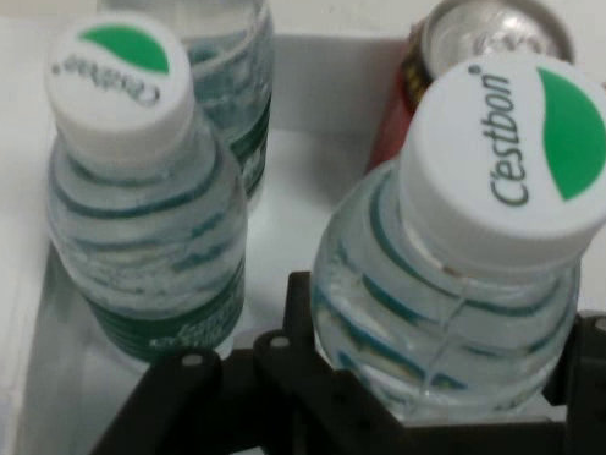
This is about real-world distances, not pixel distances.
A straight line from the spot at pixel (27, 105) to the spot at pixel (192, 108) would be 0.136 meters long.
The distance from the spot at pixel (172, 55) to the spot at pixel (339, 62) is 0.163 meters.
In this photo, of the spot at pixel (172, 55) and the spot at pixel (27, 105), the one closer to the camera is the spot at pixel (172, 55).
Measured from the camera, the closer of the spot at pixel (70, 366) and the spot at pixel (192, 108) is the spot at pixel (192, 108).
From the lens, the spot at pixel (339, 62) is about 0.321 meters away.
